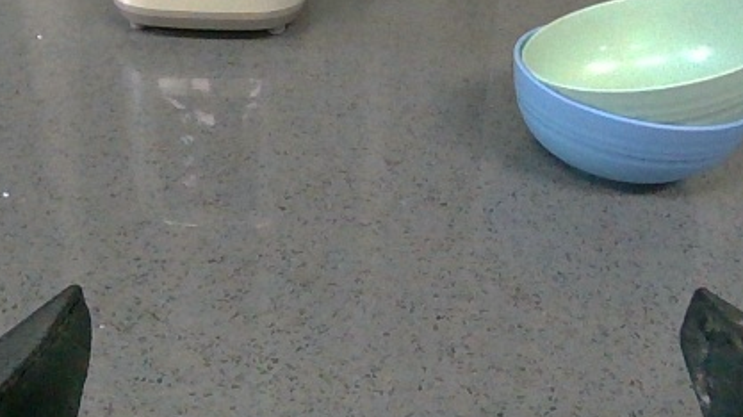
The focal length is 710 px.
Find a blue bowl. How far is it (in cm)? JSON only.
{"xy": [608, 145], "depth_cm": 36.1}
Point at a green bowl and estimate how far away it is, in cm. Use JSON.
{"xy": [683, 56], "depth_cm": 43.2}
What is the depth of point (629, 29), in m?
0.446
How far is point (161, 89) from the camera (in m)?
0.475
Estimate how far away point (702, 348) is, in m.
0.095
